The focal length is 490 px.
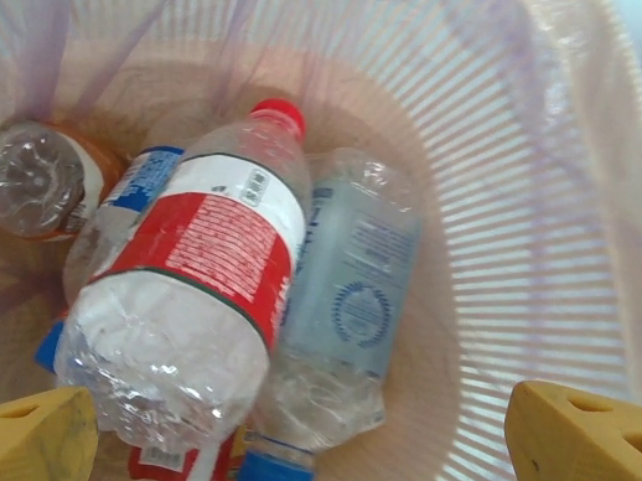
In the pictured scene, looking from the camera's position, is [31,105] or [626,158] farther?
[31,105]

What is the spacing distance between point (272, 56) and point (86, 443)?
0.624ft

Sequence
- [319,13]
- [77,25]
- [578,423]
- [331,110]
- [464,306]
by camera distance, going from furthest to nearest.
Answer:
[331,110], [464,306], [319,13], [77,25], [578,423]

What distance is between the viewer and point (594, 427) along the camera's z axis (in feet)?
0.243

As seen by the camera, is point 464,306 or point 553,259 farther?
point 464,306

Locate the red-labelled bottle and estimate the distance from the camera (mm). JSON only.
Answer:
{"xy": [210, 277], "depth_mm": 144}

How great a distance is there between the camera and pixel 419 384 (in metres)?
0.252

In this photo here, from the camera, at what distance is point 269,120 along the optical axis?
0.749 feet

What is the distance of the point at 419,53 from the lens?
208mm

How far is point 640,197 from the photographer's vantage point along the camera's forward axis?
6.20 inches

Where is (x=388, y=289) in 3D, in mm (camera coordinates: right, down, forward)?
(30, 22, 222)

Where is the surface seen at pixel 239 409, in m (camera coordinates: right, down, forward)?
(-0.024, 0.050, 0.145)

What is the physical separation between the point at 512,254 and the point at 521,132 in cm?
5.0

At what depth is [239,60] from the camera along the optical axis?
230mm

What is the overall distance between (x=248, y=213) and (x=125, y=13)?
0.102 metres

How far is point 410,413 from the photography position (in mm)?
245

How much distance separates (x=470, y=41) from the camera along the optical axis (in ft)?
0.617

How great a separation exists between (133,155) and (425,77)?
6.47 inches
